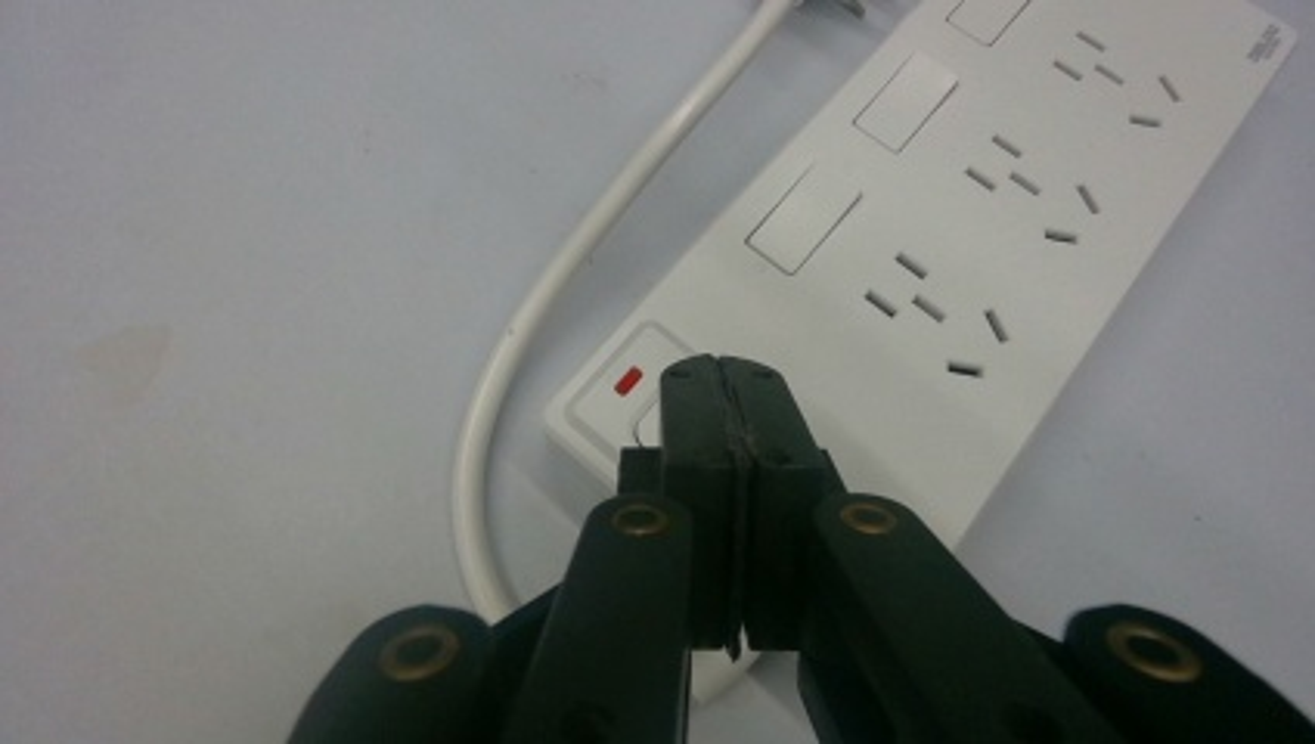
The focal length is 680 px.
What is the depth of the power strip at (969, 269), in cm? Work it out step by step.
Real size ~ 8.3 cm
Opposite edges: (789, 143), (1084, 350)
Size in the image = sqrt((1084 - 789)**2 + (350 - 143)**2) = 360 px
Distance = focal length * real size / size in the image = 680 * 8.3 / 360 = 15.7 cm
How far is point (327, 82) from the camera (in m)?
0.196
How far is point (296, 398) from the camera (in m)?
0.167
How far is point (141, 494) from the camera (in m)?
0.158
